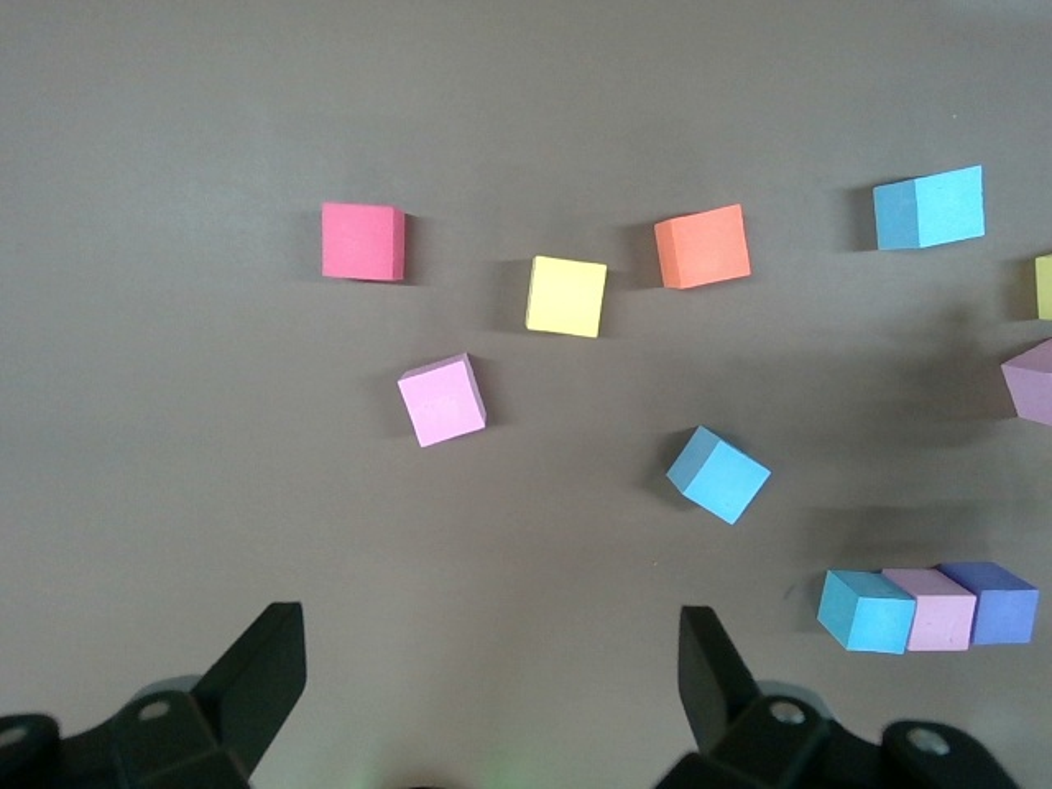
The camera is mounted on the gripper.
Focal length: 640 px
* **width of the pink block at <364, 237> in scene:** 65 millimeters
* **shallower of the pink block at <364, 237> and the light blue foam cube at <863, 609>:** the pink block
